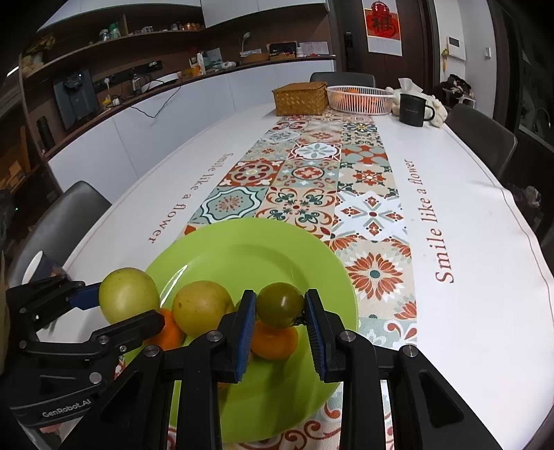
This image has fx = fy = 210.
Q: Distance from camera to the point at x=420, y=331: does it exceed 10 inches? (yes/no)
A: no
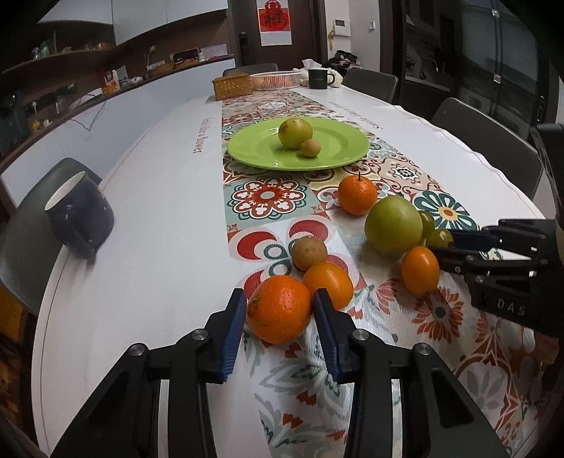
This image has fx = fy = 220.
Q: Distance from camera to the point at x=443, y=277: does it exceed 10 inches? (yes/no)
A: no
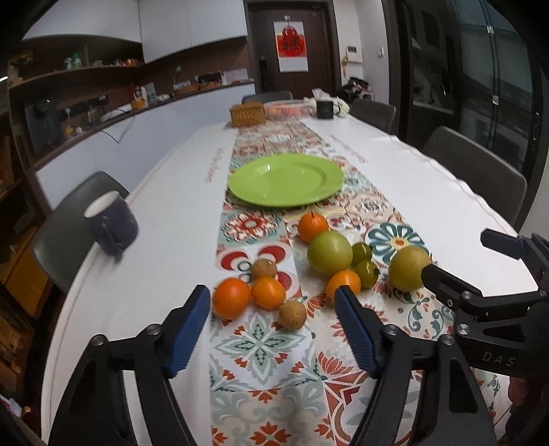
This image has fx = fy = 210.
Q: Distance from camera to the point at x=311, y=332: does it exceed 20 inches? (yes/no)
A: no
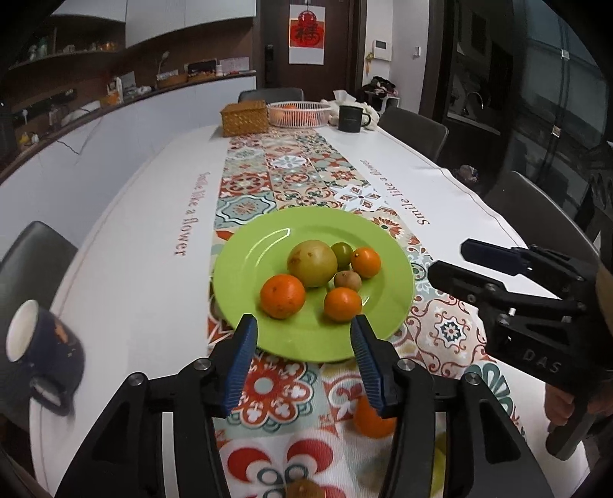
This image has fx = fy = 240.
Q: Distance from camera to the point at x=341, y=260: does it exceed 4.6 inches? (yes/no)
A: yes
